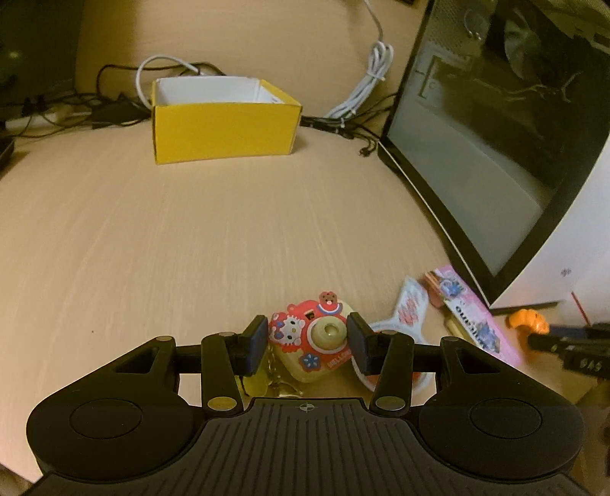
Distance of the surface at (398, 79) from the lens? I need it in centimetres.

Looks like 43.7 centimetres.

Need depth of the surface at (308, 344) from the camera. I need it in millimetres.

It's roughly 164 millimetres from the lens.

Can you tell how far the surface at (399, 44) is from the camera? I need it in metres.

Around 0.389 metres.

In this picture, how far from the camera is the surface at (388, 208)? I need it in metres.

I'd say 0.350 metres.

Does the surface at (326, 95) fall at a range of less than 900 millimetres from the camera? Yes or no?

yes

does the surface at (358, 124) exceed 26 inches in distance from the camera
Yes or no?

no

